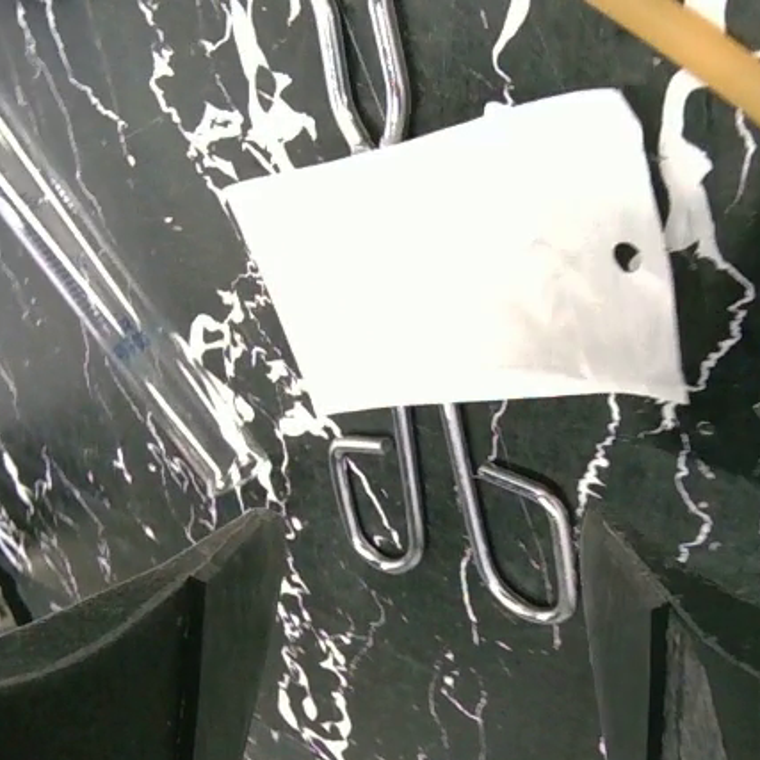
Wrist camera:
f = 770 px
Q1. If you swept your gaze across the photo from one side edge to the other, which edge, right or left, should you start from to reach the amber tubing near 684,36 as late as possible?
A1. left

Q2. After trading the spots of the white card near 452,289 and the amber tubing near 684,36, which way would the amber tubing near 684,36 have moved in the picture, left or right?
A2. left

